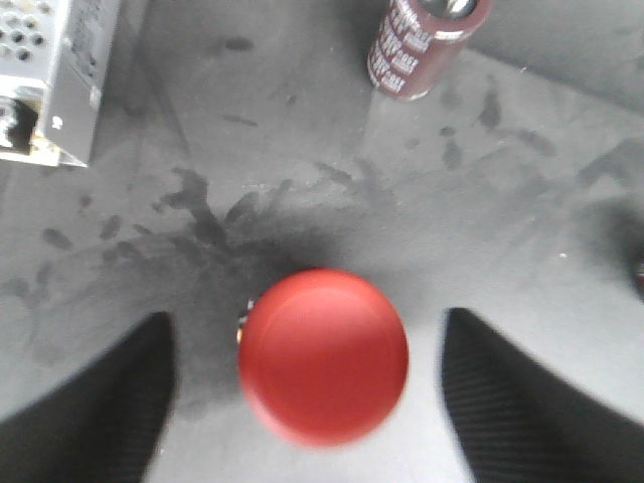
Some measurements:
Straight-line distance, the spot at pixel x=288, y=463 to the spot at pixel x=509, y=280, in centimetres? Roughly is fine. 11
What's the depth of the spot at pixel x=509, y=280 in this frame, in centimetres? Roughly is fine. 19
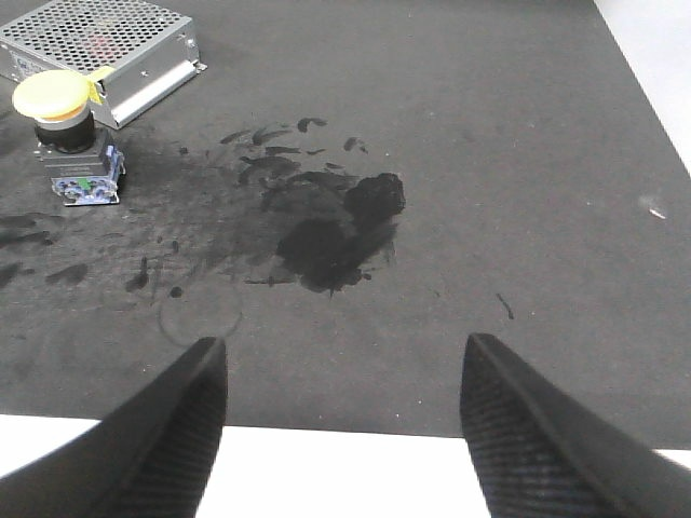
Straight-line distance, the spot at pixel x=514, y=87 to the spot at pixel x=512, y=433, in centimetres? Roughly is fine. 39
What's the depth of the spot at pixel x=48, y=250 in this frame, in centimetres? Roughly is fine. 31
